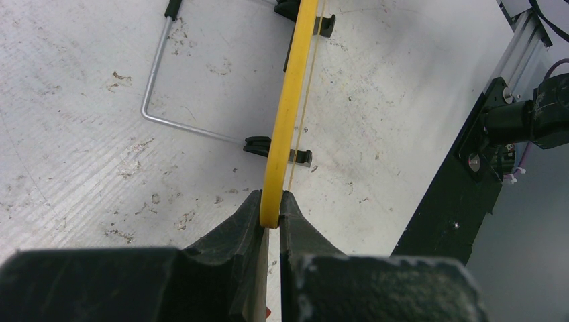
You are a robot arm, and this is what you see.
### distance from camera to point x=203, y=94?
277mm.

### Estimate how far from the lens point x=452, y=231 is.
423mm.

### What is the distance between the camera and point x=378, y=267?
32mm.

